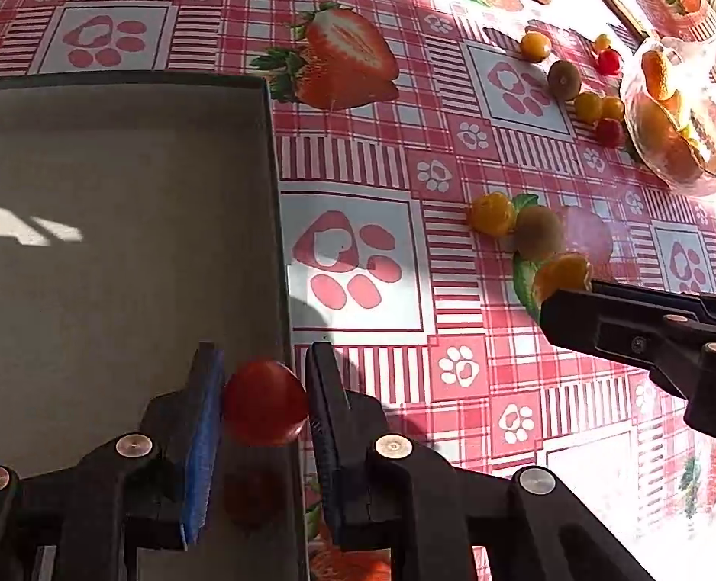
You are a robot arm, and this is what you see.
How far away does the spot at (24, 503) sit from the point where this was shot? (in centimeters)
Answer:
6.0 cm
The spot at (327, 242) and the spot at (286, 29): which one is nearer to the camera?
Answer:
the spot at (327, 242)
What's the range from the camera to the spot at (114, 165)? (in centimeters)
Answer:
17.9 cm
